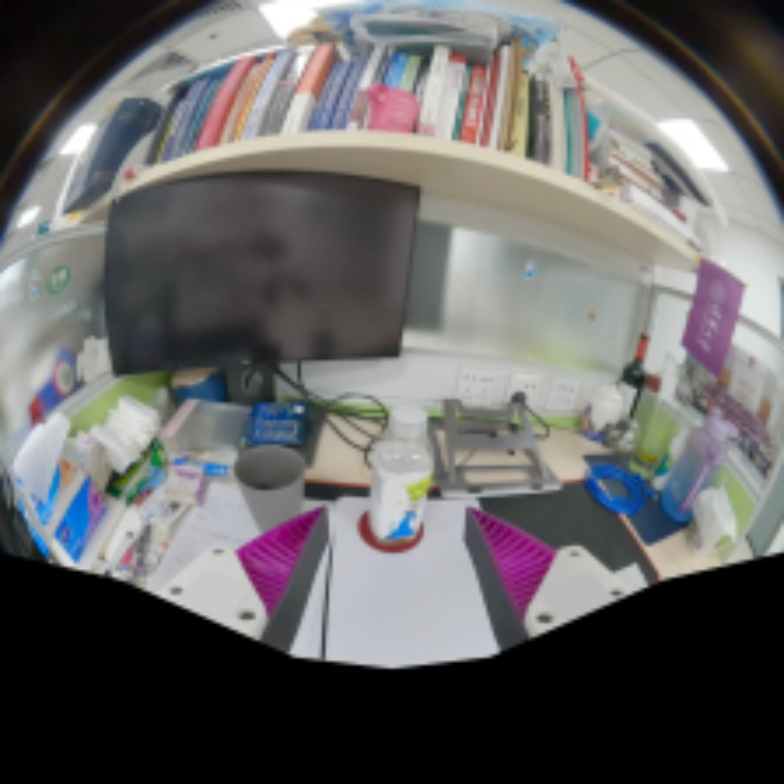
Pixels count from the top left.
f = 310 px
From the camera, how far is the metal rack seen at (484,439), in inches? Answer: 21.2 in
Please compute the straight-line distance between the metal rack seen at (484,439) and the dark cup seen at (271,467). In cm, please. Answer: 36.8 cm
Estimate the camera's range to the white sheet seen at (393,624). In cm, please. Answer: 25.2 cm
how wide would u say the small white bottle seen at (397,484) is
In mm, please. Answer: 63 mm
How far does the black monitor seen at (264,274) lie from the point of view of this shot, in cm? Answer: 42.7 cm
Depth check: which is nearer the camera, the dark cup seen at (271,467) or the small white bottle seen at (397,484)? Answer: the small white bottle
